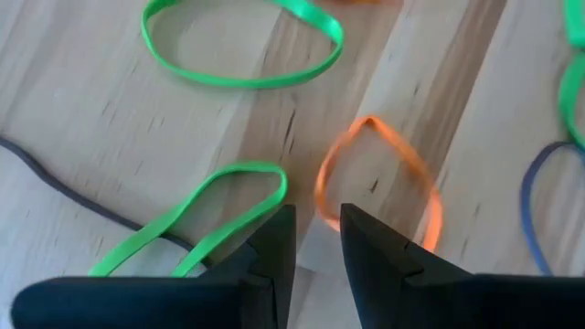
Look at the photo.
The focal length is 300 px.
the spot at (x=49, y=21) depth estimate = 10.1 centimetres.
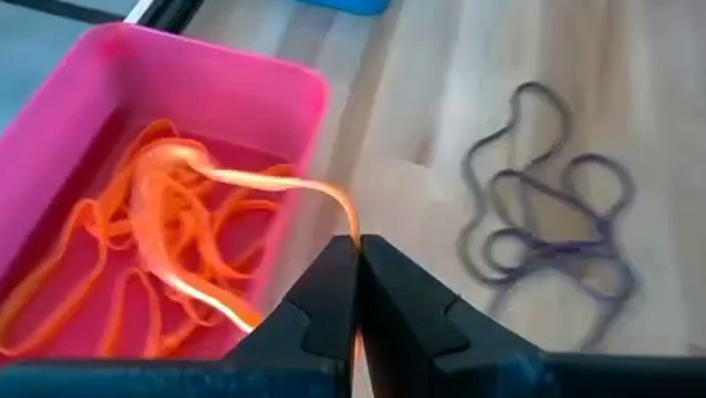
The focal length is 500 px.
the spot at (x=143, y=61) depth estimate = 24.9 centimetres.
